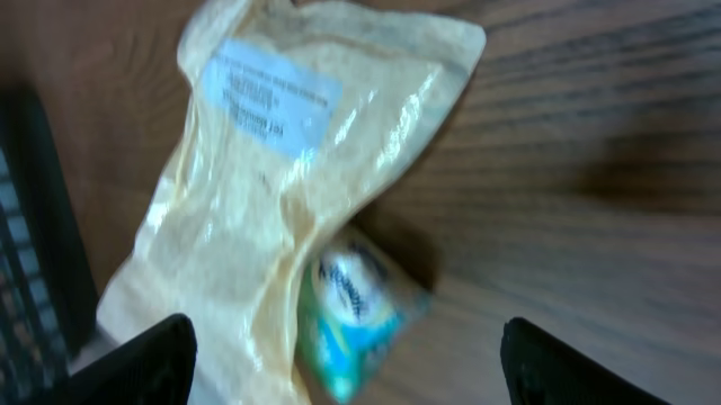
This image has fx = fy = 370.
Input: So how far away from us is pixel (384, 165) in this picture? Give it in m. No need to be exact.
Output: I'd say 0.13 meters.
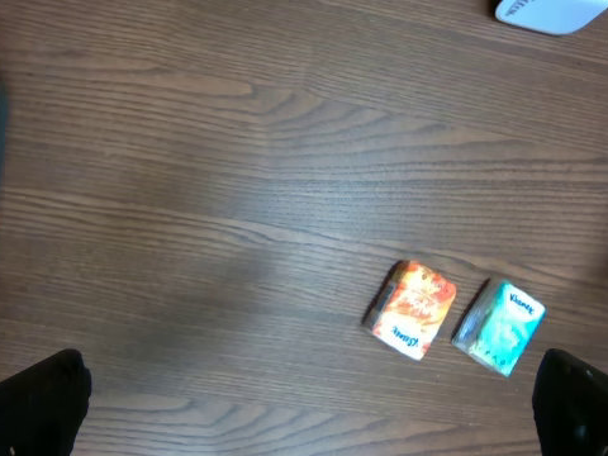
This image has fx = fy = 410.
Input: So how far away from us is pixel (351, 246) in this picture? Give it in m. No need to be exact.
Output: I'd say 0.38 meters.
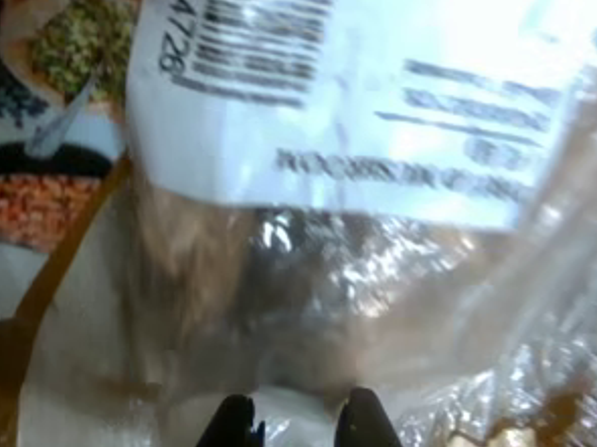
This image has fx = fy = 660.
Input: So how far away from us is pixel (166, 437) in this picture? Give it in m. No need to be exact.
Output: I'd say 0.10 meters.
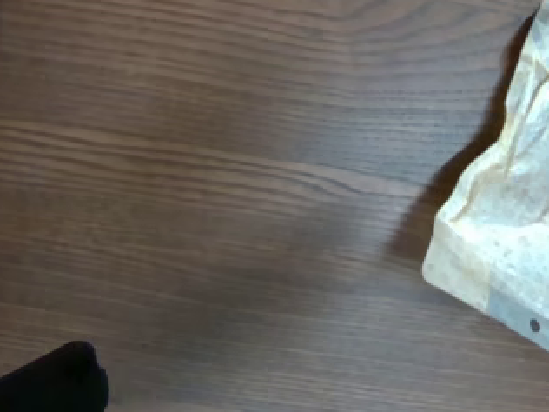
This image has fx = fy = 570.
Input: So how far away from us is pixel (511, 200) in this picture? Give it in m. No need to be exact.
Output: I'd say 0.32 meters.
